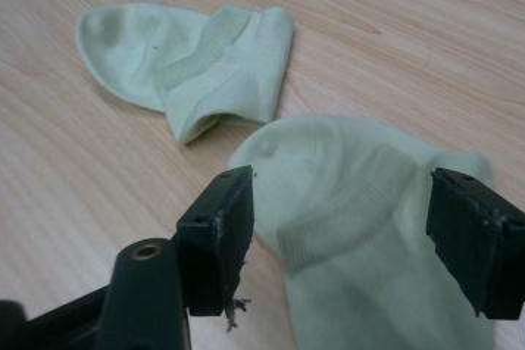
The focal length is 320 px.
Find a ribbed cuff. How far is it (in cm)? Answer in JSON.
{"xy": [337, 225], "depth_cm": 11.2}
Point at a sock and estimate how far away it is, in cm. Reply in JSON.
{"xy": [191, 63], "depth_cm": 17.3}
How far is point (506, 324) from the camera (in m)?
0.098
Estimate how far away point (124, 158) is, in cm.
16.1
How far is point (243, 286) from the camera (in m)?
0.126
